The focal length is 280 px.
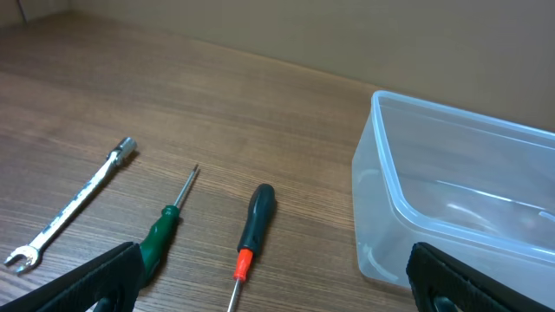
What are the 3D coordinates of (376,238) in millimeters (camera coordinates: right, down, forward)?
(79, 65, 224)

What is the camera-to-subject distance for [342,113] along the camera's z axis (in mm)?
458

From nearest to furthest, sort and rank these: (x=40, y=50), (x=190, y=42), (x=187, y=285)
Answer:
(x=187, y=285) < (x=40, y=50) < (x=190, y=42)

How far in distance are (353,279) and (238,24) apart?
505 mm

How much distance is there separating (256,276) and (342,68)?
468 mm

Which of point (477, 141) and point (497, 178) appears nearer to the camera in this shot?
point (477, 141)

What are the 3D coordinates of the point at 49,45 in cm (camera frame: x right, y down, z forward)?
(-37.2, -18.2, 45.4)

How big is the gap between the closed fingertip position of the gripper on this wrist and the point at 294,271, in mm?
155

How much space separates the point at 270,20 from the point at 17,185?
46.5 cm

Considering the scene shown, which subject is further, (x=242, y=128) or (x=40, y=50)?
(x=40, y=50)

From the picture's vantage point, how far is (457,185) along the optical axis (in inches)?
14.49

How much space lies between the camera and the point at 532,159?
33.6cm

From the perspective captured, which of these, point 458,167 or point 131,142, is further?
point 458,167

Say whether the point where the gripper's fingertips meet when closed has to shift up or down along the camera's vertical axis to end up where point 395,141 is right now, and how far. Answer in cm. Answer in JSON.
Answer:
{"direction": "up", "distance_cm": 5.3}

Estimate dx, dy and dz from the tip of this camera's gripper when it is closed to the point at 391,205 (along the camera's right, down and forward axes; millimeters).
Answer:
(80, 0, 99)

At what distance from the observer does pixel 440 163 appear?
358mm

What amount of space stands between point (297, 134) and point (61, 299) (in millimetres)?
342

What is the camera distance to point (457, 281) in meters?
0.07

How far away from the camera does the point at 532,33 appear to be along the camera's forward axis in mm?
474

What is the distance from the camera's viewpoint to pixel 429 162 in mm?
359

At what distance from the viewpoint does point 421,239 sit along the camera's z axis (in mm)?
191

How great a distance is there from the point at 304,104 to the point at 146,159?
10.16 inches

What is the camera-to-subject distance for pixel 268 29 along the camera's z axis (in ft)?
1.81

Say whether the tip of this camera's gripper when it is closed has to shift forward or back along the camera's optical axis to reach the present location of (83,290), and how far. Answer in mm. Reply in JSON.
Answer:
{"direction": "back", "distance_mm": 28}

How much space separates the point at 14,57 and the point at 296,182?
449 millimetres

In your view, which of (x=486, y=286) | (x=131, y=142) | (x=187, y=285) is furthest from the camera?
(x=131, y=142)

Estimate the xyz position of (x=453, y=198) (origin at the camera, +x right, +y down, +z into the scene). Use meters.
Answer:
(0.218, 0.052, 0.347)
